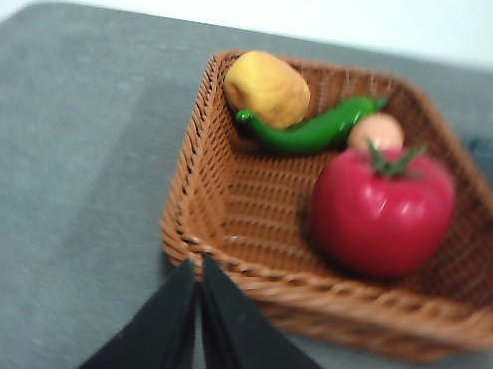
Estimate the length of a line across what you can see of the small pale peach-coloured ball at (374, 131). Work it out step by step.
True size ≈ 4.2 cm
Opposite edges: (350, 132), (403, 131)
Size in pixels = sqrt((403 - 350)^2 + (132 - 131)^2) = 53 px
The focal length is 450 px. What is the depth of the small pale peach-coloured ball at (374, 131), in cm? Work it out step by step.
Distance = focal length * true size / size in pixels = 450 * 4.2 / 53 = 35.7 cm
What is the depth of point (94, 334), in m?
0.232
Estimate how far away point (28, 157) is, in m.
0.349
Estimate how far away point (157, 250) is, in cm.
28.8
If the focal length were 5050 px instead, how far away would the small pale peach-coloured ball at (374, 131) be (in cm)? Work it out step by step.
Distance = focal length * true size / size in pixels = 5050 * 4.2 / 53 = 400.2 cm
